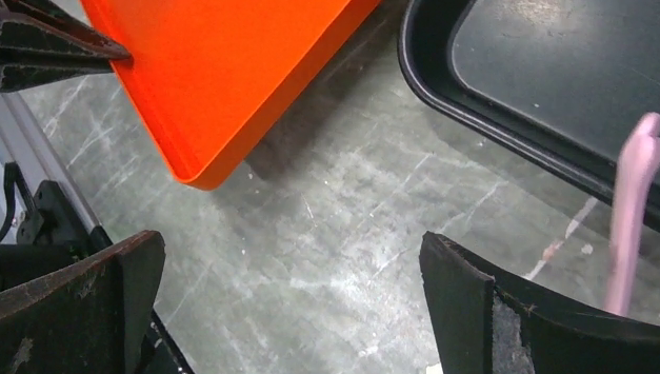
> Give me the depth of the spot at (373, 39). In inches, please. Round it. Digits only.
9
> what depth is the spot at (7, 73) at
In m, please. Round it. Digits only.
0.25
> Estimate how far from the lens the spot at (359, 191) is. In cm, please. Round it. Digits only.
23
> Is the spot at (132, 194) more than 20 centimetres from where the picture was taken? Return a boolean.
true
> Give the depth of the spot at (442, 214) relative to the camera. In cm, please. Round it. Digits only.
21
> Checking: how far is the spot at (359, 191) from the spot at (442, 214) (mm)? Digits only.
44
